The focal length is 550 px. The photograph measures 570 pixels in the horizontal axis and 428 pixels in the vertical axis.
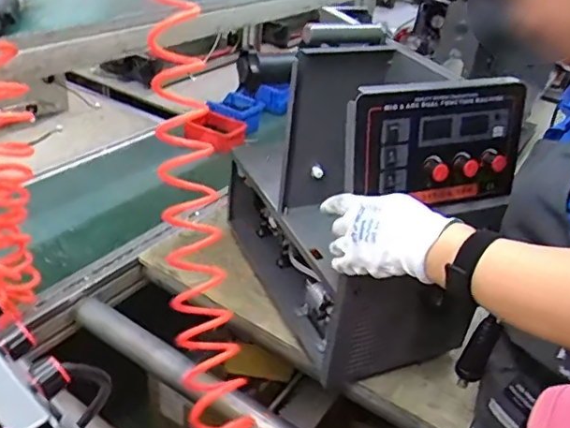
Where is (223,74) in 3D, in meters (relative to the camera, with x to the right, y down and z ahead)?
(-0.194, -0.438, 1.731)

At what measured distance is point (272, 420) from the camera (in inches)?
28.99

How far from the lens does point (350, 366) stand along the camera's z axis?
861 millimetres

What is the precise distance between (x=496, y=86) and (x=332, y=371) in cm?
48.9

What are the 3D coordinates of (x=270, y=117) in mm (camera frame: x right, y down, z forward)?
(-42, -285, 1630)

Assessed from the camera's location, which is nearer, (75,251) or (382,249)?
(382,249)

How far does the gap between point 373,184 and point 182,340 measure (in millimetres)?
318

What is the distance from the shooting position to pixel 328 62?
0.736 meters

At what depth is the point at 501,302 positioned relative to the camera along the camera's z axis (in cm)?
44.3

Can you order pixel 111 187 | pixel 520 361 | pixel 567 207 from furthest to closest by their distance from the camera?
pixel 111 187 → pixel 520 361 → pixel 567 207

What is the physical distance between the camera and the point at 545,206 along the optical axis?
559 millimetres

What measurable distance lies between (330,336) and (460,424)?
0.697 feet

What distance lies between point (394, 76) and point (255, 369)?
776 millimetres

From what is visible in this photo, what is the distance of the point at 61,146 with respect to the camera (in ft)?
4.191

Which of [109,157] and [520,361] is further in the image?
[109,157]

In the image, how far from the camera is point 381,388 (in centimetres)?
77.1

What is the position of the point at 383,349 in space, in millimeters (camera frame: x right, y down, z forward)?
(148, 204, 833)

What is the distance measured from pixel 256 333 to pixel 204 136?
59.6cm

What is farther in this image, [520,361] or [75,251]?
[75,251]

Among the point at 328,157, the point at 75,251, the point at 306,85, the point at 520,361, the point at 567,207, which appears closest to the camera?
the point at 567,207

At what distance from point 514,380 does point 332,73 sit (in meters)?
0.444

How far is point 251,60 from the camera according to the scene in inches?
32.70

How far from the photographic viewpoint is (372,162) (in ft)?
1.993
